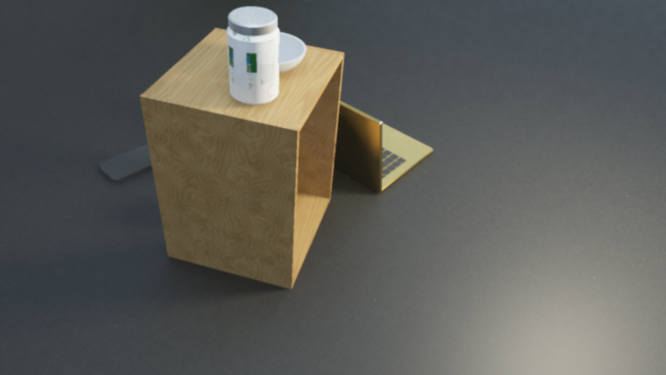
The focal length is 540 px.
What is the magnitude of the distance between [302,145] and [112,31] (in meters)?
0.894

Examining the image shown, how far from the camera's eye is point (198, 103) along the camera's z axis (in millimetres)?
723

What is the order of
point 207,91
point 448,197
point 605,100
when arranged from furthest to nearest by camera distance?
point 605,100
point 448,197
point 207,91

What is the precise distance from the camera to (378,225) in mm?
1023

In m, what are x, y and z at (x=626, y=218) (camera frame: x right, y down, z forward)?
(0.595, 0.063, 1.094)

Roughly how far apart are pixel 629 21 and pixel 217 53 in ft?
5.592

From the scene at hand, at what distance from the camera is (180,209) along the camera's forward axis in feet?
2.766

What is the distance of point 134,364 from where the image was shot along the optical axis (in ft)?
2.518

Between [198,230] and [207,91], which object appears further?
[198,230]

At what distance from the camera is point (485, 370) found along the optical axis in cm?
80.3

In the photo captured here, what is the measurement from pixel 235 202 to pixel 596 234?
2.318ft

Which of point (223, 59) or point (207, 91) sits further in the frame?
point (223, 59)

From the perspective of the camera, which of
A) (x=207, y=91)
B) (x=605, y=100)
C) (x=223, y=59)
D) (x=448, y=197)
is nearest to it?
(x=207, y=91)

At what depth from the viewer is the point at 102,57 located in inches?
56.75

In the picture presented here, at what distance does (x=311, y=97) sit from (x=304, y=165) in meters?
0.285

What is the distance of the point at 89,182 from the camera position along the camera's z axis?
1.056 m

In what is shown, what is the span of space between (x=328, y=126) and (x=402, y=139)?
0.319 m

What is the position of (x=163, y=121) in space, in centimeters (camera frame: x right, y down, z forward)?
(-23.2, -9.0, 74.1)

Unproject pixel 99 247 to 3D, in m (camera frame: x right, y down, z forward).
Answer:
(-0.402, 0.103, 0.930)

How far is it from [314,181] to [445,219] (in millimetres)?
265

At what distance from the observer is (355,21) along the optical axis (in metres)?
1.751

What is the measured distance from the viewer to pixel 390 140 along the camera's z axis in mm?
1222
